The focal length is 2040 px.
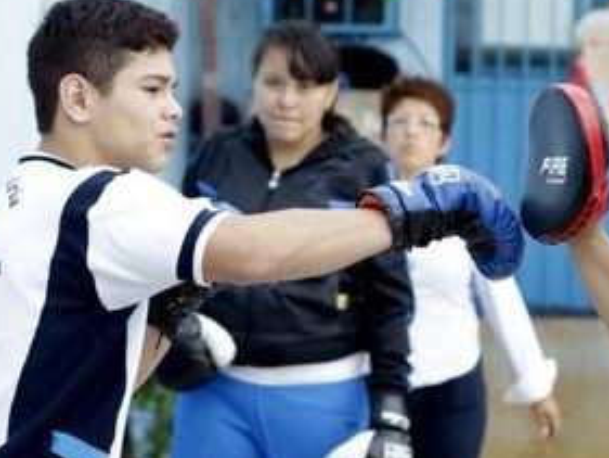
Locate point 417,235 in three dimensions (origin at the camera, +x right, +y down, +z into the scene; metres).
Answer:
(0.17, 0.01, 3.10)

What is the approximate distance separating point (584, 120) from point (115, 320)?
816 mm

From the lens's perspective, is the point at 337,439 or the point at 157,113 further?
the point at 337,439

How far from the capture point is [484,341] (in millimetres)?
9019

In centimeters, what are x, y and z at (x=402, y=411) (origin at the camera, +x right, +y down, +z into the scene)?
(24, 44, 497)

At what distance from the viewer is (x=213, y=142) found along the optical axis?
5.25m

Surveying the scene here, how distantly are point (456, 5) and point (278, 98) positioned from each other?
5.13 metres

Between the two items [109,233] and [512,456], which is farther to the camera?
[512,456]

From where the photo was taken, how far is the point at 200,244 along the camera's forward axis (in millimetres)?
3000

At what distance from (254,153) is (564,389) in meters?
4.01

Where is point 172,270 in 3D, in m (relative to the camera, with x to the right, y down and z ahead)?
(-0.19, 0.06, 3.02)

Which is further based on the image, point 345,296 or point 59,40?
point 345,296

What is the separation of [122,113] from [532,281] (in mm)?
6746

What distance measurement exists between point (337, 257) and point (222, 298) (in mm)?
1912

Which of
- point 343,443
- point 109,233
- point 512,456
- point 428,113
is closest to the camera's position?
point 109,233

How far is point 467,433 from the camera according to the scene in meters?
5.63

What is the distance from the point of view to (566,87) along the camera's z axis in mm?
2928

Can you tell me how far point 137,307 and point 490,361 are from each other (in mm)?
5900

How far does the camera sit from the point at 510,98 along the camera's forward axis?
393 inches

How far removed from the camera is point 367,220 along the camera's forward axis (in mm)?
3092

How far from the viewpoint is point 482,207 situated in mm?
3142

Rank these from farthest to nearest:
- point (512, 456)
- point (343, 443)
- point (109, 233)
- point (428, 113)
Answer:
point (512, 456) → point (428, 113) → point (343, 443) → point (109, 233)

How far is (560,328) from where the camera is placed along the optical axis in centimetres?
893
